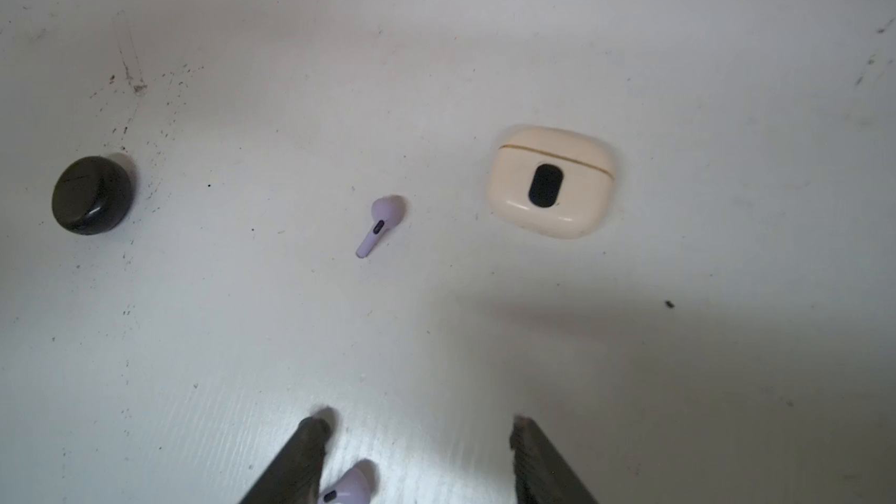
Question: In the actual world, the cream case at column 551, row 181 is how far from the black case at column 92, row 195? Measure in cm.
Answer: 27.1 centimeters

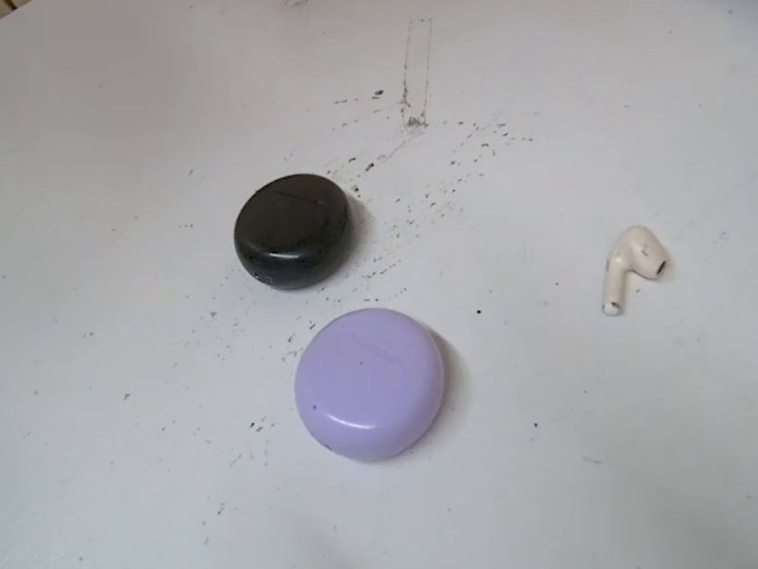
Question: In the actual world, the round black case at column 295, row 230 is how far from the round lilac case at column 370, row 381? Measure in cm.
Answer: 7.6 centimeters

